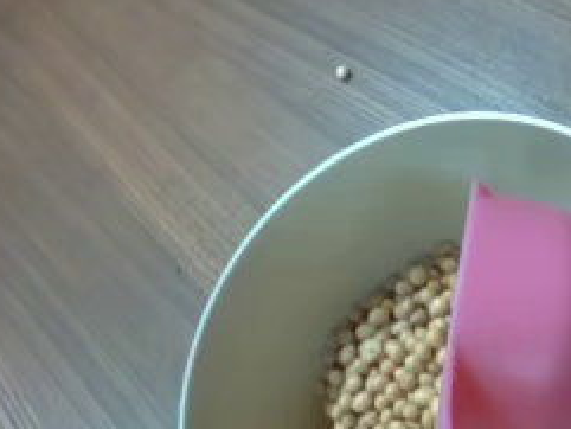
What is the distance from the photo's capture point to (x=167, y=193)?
0.46 metres

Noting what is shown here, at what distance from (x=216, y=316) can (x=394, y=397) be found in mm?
66

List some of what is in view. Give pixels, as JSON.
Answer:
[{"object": "pink scoop", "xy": [527, 344]}]

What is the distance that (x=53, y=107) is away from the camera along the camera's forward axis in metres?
0.56

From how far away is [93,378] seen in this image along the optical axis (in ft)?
1.43

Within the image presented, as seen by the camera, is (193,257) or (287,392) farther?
(193,257)

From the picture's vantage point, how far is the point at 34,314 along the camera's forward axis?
1.595 feet

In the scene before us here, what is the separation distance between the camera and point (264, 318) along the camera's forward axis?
0.27 m

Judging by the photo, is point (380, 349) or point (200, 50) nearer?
point (380, 349)

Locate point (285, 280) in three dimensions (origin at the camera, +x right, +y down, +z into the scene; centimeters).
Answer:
(0.1, 2.3, 27.4)

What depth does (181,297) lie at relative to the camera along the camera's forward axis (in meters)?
0.42

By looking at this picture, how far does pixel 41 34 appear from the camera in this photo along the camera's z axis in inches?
23.78

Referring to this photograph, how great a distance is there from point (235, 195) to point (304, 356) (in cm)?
16.3

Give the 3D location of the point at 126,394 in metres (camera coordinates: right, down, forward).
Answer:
(-0.080, 0.094, 0.418)

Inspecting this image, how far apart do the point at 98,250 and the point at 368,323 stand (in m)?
0.24

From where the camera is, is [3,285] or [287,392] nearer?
[287,392]

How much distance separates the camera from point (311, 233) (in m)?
0.27

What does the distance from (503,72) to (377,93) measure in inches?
2.68
